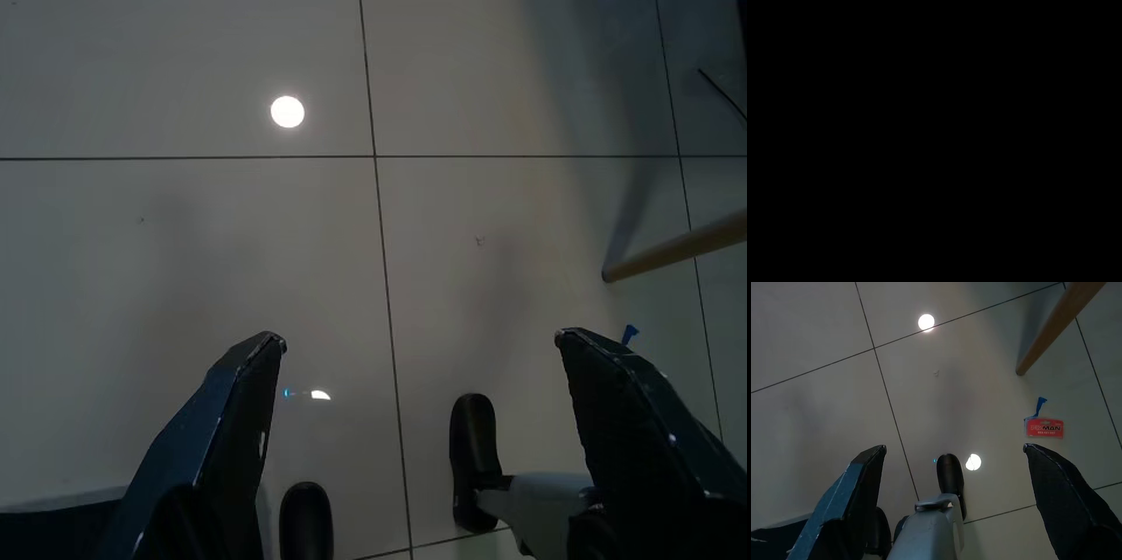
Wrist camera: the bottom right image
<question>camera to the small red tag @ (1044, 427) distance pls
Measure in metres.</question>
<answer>I'd say 0.658 m.</answer>
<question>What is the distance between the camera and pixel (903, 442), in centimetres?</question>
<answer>70.5 cm or so.</answer>
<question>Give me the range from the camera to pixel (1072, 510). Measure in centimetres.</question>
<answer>About 7.5 cm.</answer>
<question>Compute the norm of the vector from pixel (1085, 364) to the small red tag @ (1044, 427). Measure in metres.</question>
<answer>Best guess: 0.213 m.</answer>
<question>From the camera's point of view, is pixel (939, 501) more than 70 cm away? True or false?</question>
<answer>false</answer>
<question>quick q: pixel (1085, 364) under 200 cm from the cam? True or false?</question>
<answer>true</answer>
